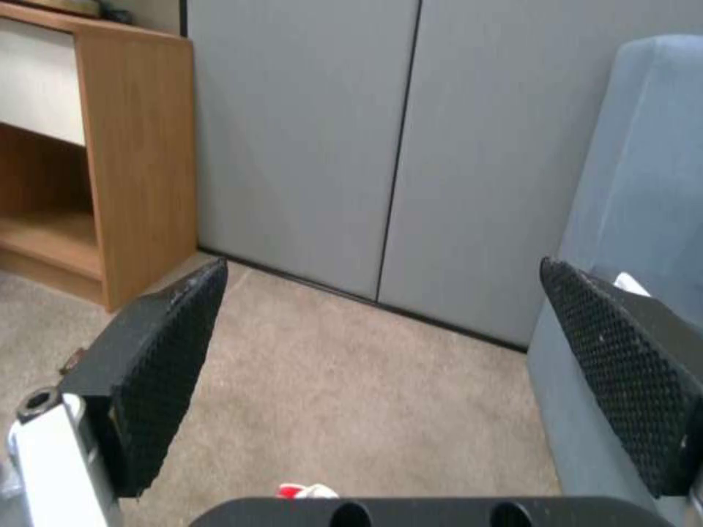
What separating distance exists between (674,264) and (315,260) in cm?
72.4

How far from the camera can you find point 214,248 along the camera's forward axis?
3.429ft

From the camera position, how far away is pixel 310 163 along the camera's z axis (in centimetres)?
87.9

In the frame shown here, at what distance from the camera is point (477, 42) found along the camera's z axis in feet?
2.264

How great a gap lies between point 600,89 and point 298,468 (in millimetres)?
730

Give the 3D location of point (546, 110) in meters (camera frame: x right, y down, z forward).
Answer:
(0.378, -0.220, 0.690)

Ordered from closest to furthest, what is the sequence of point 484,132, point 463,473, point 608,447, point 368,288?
point 608,447 → point 463,473 → point 484,132 → point 368,288

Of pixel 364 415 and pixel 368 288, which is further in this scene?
pixel 368 288

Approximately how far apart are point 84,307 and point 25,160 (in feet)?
1.285

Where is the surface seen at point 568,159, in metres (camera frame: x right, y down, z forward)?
(0.430, -0.153, 0.705)

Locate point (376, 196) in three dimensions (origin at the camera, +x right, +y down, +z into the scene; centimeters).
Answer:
(5.7, -11.8, 85.7)

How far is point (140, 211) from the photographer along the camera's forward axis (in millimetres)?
827

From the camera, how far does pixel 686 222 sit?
20.66 inches

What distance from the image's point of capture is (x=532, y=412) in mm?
721

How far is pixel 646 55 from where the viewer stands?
21.61 inches

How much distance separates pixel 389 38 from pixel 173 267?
2.339ft

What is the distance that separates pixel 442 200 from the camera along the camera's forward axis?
0.805 meters

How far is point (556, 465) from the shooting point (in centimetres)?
58.0

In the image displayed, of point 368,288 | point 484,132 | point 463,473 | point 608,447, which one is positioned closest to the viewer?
point 608,447

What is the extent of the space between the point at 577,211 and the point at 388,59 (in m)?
0.442

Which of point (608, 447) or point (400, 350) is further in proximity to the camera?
point (400, 350)

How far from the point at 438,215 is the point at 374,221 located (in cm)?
15.4

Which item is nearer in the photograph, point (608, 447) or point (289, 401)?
point (608, 447)
